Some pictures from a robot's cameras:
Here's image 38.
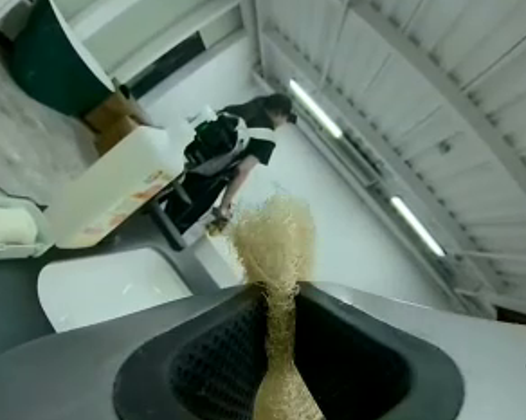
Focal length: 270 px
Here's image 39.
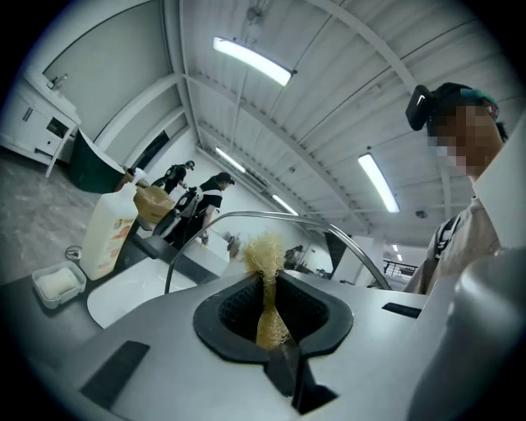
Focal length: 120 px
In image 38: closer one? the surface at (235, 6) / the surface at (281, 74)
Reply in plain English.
Going with the surface at (235, 6).
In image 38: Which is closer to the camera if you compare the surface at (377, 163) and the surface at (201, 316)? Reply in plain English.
The surface at (201, 316) is in front.
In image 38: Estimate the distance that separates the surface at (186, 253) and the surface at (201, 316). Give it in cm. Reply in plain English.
About 83cm.
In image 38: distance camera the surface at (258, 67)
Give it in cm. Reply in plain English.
Depth: 471cm.
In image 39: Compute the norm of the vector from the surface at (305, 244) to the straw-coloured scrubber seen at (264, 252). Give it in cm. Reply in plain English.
It comes to 557cm.
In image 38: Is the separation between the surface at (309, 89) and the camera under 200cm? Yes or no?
no
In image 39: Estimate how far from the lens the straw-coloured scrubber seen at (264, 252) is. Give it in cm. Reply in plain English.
Roughly 9cm from the viewpoint.
